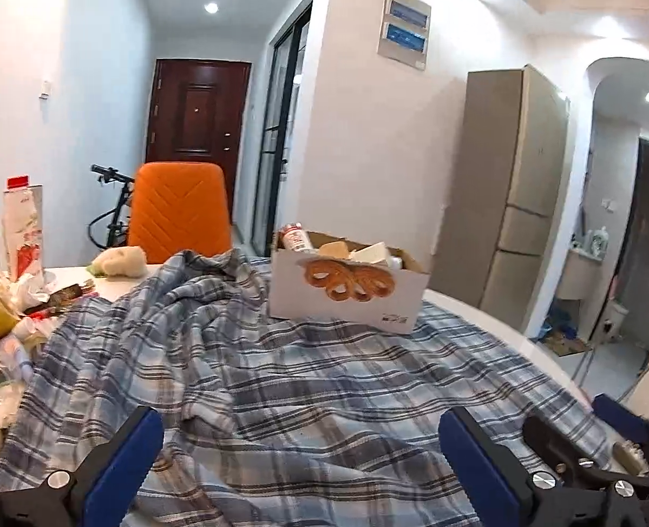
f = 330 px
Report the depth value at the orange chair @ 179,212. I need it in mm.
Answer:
approximately 1166 mm
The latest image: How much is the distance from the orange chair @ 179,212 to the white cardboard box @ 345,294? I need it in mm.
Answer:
approximately 957 mm
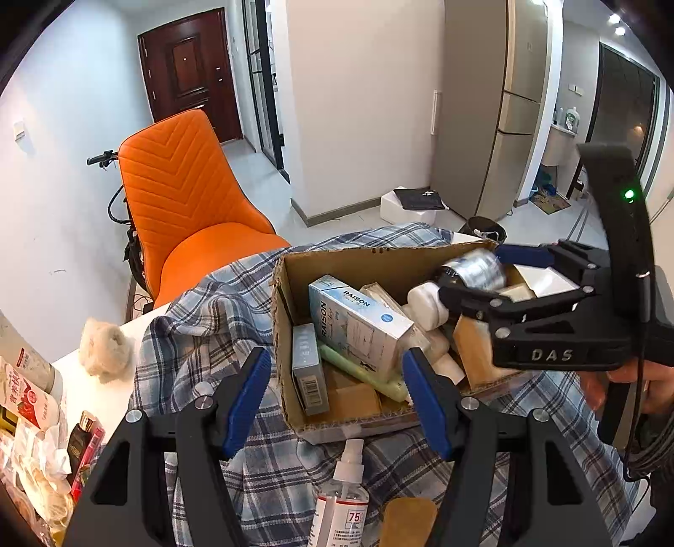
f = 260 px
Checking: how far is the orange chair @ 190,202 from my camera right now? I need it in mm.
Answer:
approximately 790 mm
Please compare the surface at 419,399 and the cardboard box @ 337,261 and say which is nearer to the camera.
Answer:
the surface at 419,399
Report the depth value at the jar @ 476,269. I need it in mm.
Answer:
approximately 205 mm
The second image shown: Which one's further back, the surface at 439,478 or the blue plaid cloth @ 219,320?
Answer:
the blue plaid cloth @ 219,320
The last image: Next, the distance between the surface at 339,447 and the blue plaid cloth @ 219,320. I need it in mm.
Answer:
approximately 166 mm
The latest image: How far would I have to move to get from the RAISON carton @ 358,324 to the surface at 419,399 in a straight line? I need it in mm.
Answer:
approximately 101 mm
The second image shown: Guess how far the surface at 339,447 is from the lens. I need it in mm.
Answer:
approximately 188 mm
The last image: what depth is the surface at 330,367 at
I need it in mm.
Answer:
approximately 231 mm
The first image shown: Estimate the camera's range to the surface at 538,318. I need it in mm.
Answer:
approximately 2126 mm
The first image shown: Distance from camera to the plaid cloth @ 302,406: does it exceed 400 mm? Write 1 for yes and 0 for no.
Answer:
0
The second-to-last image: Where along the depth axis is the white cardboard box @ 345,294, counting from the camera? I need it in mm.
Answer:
approximately 434 mm
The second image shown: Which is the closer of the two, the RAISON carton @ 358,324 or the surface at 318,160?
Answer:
the RAISON carton @ 358,324
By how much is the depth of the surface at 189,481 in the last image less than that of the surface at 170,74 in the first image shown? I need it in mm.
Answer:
3276 mm
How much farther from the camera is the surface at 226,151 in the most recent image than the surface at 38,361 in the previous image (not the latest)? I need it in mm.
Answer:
2728 mm
